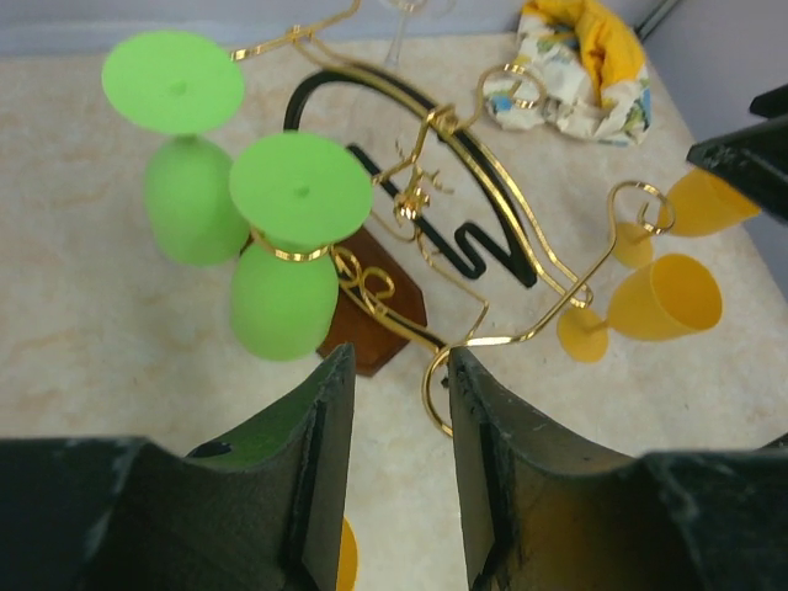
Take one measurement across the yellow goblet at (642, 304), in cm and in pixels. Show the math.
Actual size ≈ 18.1 cm
Endpoints: (558, 328), (716, 284)
Size in the image = √((716 - 558)² + (328 - 284)²) = 164 px
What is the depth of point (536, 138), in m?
0.702
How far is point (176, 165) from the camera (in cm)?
32.6
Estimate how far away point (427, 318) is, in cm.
55.9
